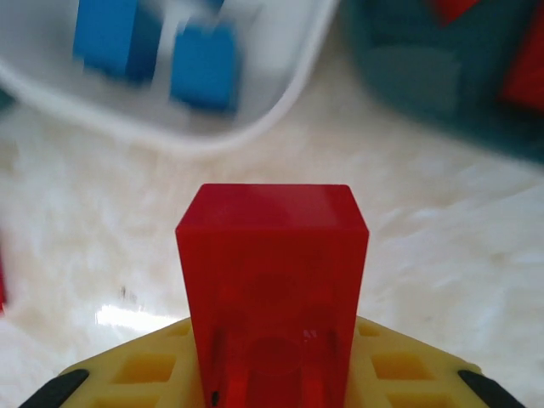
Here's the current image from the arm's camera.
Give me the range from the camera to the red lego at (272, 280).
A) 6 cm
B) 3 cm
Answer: A
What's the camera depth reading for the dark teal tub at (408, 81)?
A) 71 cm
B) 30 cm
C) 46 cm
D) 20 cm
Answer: D
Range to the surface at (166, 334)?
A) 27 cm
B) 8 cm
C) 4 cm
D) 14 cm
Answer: B
